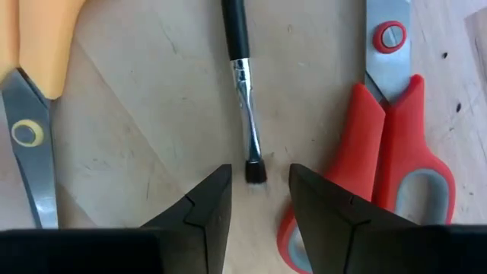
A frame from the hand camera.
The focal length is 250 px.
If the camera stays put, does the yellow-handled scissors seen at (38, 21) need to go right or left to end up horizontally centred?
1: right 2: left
1
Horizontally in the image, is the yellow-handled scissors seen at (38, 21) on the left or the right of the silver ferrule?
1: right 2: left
2
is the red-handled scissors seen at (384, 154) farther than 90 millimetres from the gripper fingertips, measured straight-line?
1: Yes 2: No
2
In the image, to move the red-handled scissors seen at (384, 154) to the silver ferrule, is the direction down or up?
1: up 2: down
1
